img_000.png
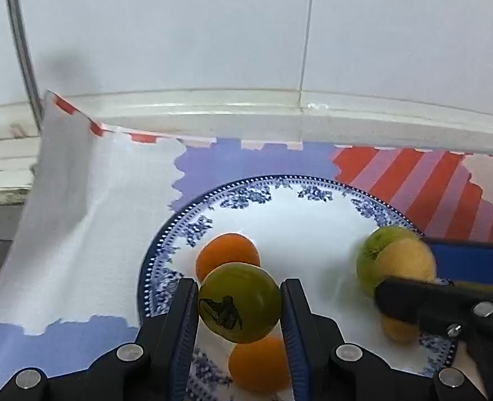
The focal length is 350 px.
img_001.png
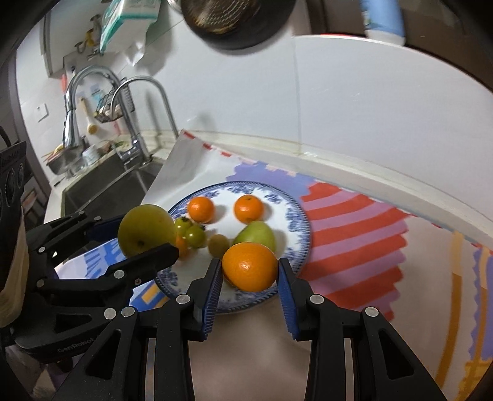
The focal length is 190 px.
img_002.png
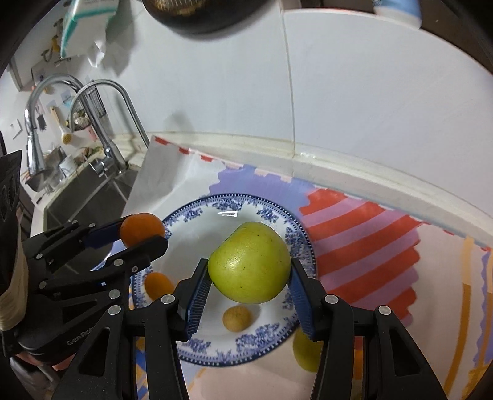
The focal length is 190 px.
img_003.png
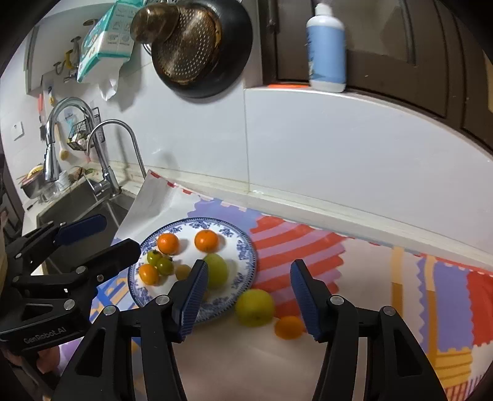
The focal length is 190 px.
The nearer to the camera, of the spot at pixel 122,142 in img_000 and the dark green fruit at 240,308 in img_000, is the dark green fruit at 240,308 in img_000.
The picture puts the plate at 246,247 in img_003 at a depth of 310 millimetres.
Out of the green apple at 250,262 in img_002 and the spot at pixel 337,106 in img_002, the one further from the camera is the spot at pixel 337,106 in img_002.
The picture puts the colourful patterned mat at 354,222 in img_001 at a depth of 239 millimetres.
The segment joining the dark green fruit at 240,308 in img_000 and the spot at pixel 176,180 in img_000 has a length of 213 millimetres.
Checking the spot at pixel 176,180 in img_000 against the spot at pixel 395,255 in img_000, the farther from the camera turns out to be the spot at pixel 176,180 in img_000.
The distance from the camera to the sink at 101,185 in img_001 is 528 millimetres.
